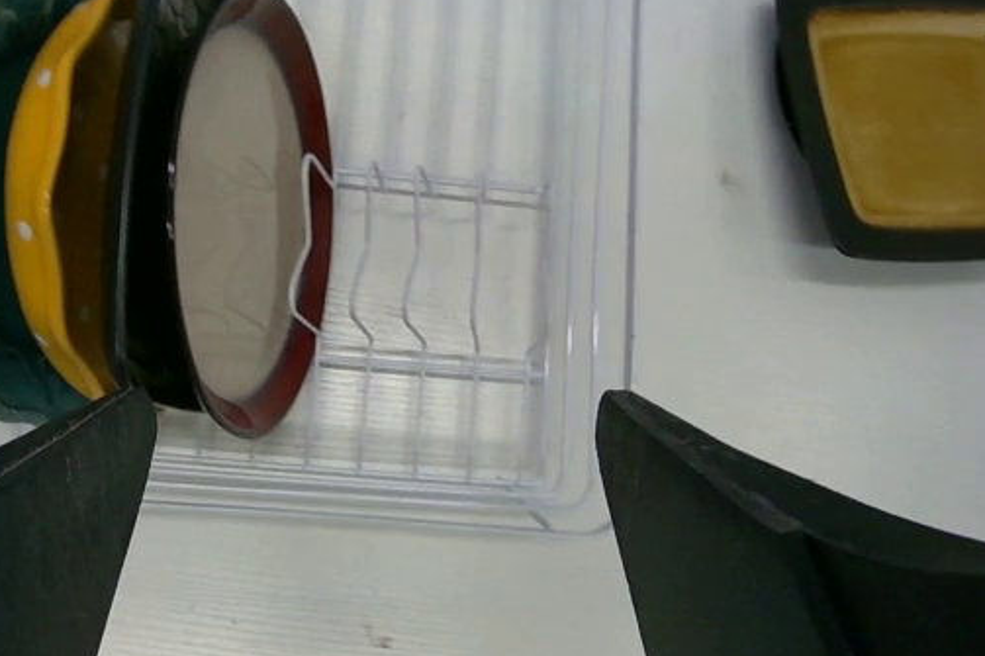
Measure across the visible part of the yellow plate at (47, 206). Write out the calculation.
Actual size ~ 13.7 cm
Edges: (55, 369), (75, 9)
Size in pixels = sqrt((75 - 55)**2 + (369 - 9)**2) = 361 px
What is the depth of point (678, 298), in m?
0.479
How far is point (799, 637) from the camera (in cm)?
7.5
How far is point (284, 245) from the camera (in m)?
0.412
